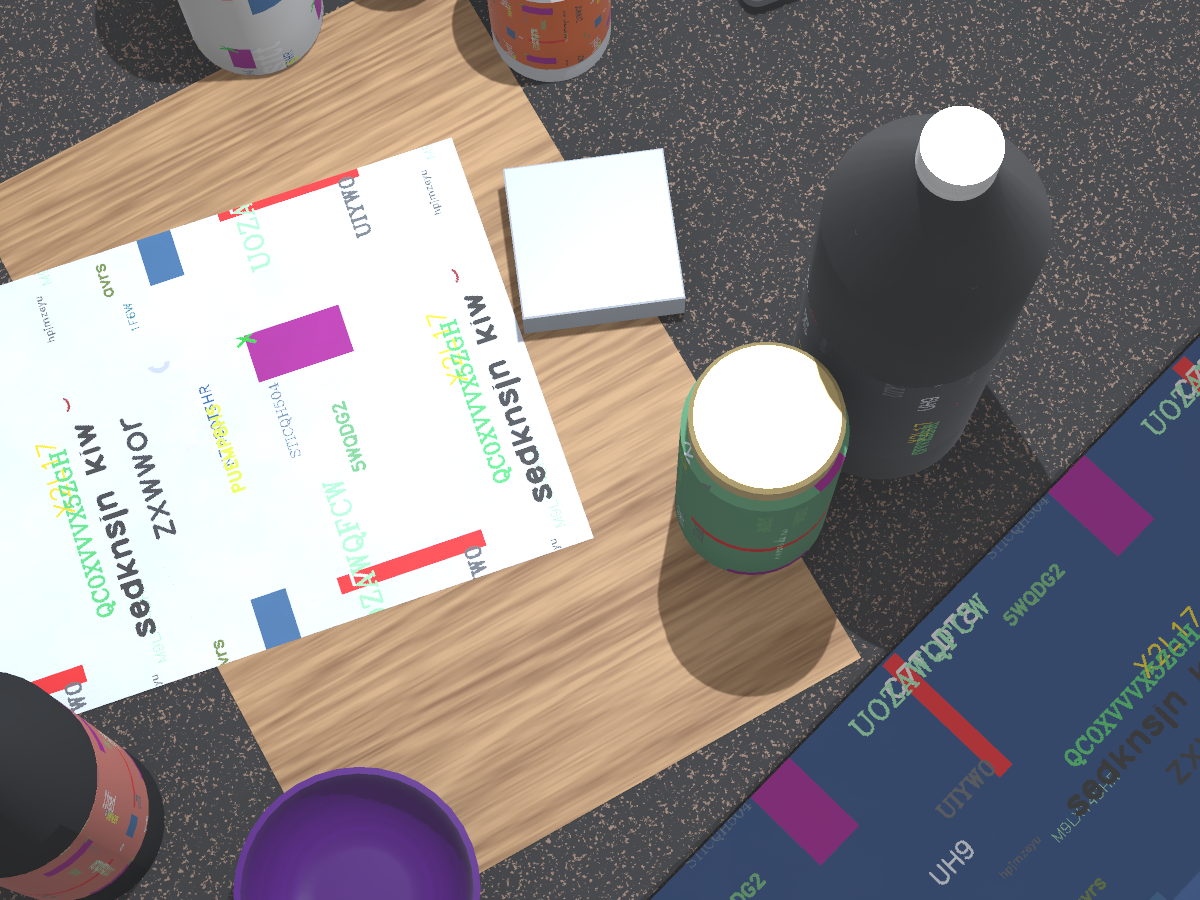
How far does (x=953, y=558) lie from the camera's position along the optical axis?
118.2 centimetres

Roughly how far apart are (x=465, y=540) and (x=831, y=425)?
22.0 cm

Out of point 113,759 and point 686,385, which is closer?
point 113,759

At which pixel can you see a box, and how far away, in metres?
[594,241], 1.197 metres

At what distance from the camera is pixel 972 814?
1.952 m

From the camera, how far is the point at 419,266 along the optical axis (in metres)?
1.220

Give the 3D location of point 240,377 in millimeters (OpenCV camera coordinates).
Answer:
(-170, -34, 1207)

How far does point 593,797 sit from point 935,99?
14.80 inches

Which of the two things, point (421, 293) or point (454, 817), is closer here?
point (454, 817)

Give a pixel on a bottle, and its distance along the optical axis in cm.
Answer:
(920, 280), 94.9 cm

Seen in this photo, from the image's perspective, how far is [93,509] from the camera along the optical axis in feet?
3.909

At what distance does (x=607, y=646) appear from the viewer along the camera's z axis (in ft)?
3.847

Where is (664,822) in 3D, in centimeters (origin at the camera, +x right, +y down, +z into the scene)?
(2.9, 16.8, 115.3)

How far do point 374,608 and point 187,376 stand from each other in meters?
0.144

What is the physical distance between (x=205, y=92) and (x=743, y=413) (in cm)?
35.9

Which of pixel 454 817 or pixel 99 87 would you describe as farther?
pixel 99 87

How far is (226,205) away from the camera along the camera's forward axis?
1.229 meters

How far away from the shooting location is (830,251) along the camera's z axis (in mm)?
973

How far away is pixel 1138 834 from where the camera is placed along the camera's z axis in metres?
1.947
